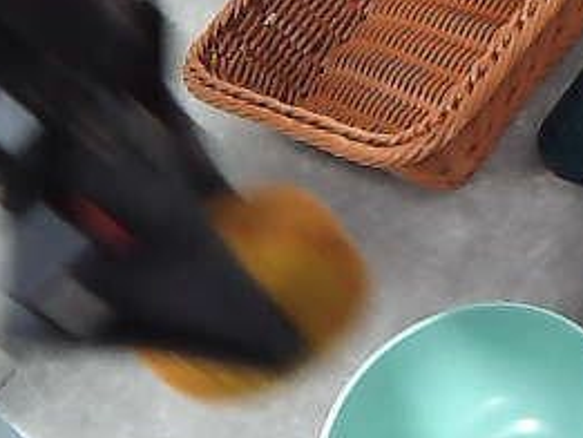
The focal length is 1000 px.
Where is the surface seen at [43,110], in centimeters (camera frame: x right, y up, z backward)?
(-6.0, 2.6, -26.8)

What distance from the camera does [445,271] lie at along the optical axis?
1.563 feet

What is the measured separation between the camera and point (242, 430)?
47.7 cm

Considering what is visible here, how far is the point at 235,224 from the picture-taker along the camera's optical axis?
0.274 m

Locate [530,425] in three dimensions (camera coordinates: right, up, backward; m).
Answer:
(0.097, -0.084, -0.398)

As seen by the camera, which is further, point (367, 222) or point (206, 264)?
point (367, 222)

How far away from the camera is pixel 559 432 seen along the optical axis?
0.389 metres

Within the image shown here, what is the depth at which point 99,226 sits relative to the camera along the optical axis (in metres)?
0.268

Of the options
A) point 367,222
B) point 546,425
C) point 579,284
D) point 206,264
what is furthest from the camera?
point 367,222

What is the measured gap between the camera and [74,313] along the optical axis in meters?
0.268

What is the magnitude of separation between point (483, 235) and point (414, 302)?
4.7 centimetres

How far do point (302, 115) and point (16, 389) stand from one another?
0.219 metres

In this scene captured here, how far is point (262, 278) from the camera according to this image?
265 mm

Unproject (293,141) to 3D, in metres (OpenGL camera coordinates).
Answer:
(0.002, 0.044, -0.588)

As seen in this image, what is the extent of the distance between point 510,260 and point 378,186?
97mm

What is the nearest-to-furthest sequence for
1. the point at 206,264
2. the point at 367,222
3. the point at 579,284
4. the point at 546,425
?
the point at 206,264 < the point at 546,425 < the point at 579,284 < the point at 367,222

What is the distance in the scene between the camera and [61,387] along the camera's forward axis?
0.552m

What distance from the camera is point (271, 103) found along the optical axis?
51.7 cm

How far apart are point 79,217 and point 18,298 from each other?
1.01 inches

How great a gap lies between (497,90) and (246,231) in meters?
0.226

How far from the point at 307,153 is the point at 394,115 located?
0.059m

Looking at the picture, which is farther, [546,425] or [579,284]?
[579,284]
